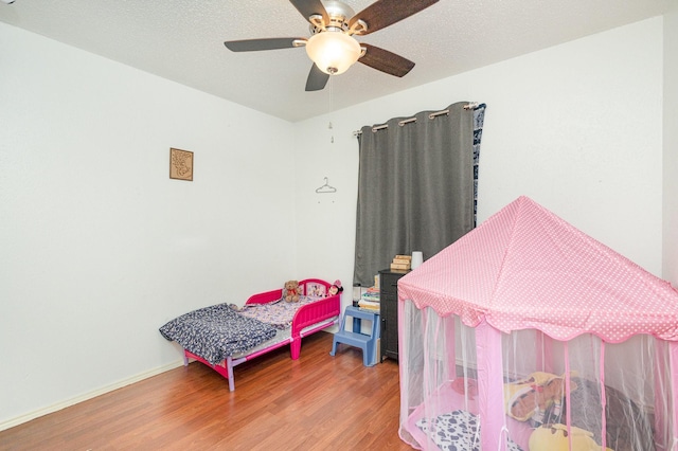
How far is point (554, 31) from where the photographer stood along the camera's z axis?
237 cm

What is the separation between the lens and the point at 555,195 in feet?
8.55

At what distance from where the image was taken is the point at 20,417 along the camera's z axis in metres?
2.25

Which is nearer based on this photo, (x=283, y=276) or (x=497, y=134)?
(x=497, y=134)

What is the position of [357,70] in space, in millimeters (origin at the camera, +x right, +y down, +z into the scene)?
(177, -1478, 2934)

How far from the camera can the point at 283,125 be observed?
434cm

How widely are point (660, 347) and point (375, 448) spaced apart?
1.59 m

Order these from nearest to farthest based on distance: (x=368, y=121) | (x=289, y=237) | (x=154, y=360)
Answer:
(x=154, y=360), (x=368, y=121), (x=289, y=237)

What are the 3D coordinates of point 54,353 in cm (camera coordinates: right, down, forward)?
(-224, 100, 242)

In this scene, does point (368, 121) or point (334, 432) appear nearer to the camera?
point (334, 432)

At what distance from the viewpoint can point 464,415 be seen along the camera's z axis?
209 cm

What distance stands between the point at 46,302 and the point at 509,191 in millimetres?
3974

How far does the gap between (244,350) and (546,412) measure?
2.25m

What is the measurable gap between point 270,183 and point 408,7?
3050 mm

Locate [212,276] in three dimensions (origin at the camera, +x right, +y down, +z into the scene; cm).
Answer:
(-143, 58, 349)

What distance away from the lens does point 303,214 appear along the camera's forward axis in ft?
14.5

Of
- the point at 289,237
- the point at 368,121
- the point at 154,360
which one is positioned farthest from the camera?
the point at 289,237

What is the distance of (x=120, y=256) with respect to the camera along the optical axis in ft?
9.14

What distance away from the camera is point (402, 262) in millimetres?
3205

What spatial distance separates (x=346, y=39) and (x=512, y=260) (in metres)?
1.43

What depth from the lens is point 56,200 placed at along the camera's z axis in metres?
2.46

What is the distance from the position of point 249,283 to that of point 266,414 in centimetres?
182
